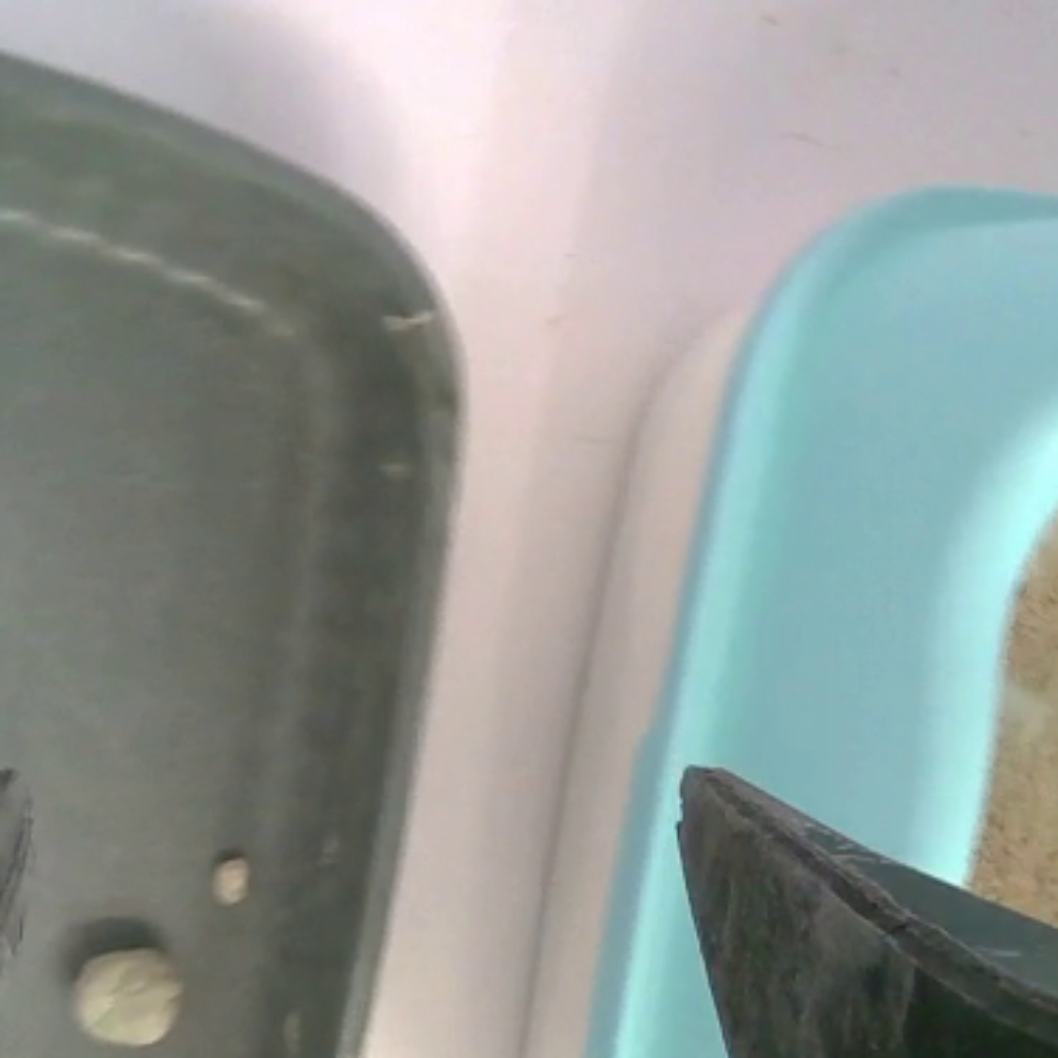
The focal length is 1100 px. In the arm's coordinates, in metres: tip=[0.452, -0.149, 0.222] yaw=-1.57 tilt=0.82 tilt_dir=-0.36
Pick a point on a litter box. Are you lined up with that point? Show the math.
Litter box: at (884, 433)
Going straight down, the gripper lands at: (126, 648)
Gap right in the image ≈ 0.172 m
Gap up in the image ≈ 0.059 m
Image right, in the arm's axes = (cos(yaw), sin(yaw)) = (cos(-1.57), sin(-1.57)) = (0.001, -1.000)
Image up, in the arm's axes = (-sin(yaw), cos(yaw)) = (1.000, 0.001)
Move = gap right × image right + gap up × image up = 0.172 × (0.001, -1.000) + 0.059 × (1.000, 0.001) = (0.059, -0.172) m
Goal = tip + move = (0.452, -0.149) + (0.059, -0.172) = (0.511, -0.321) m
Distance to move = √(0.059² + (-0.172)²) = 0.182 m
Lined up (within 0.02 m)? 0.182 ≥ 0.02, so no
